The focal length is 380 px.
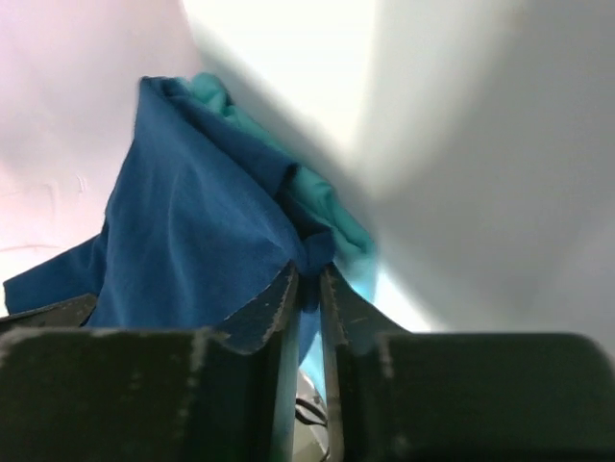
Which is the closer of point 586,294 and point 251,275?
point 586,294

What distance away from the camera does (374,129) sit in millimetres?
120

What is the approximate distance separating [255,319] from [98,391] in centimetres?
5.6

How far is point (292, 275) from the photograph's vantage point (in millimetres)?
124

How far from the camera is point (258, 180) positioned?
0.172m

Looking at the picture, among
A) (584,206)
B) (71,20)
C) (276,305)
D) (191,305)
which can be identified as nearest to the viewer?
(584,206)

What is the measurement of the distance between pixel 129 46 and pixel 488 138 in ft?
1.090

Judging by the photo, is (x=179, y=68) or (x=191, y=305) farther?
(x=179, y=68)

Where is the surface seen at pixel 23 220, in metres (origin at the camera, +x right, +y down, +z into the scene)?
(-0.273, -0.012, 0.351)

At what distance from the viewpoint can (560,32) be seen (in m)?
0.060

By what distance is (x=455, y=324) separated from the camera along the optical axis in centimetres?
12.8

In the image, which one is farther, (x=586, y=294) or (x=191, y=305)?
(x=191, y=305)

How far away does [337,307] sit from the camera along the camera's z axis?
0.299ft

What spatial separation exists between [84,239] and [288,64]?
33.8 cm

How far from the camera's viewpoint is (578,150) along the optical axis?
66 mm

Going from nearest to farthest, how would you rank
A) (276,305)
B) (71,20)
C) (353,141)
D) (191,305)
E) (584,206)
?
1. (584,206)
2. (276,305)
3. (353,141)
4. (191,305)
5. (71,20)

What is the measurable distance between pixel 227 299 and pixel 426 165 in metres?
0.113

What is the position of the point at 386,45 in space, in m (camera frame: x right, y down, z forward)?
(0.020, -0.049, 0.098)

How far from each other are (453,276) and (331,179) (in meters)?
0.073

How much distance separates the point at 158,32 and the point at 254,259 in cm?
25.9

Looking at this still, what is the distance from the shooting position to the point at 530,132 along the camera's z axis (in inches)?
2.84

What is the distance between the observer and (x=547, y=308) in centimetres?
8.8

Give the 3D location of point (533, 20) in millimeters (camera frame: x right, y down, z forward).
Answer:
(38, -36, 63)
